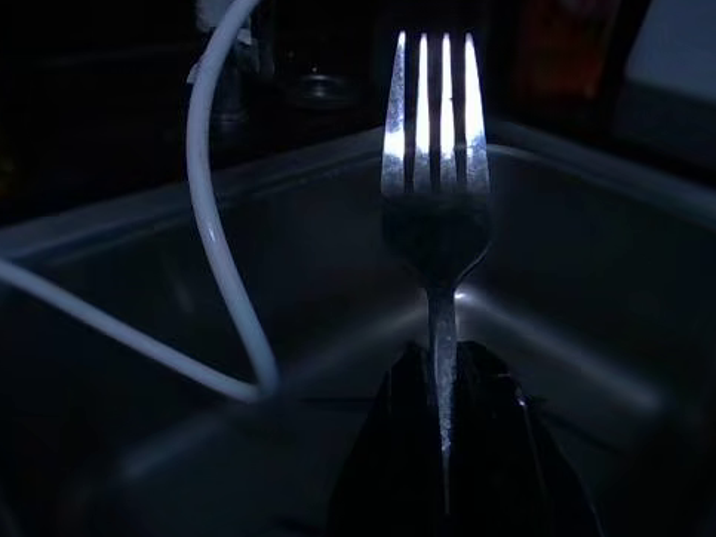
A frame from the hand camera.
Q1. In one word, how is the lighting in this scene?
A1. Dark

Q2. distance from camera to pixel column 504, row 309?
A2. 624 millimetres

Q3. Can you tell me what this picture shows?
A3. A metal fork is held upright by a dark gripper over what looks like a metal sink basin in a dark room.

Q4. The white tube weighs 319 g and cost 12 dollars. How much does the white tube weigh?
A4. 319 g

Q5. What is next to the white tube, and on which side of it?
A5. A fork is to the right of the white tube.

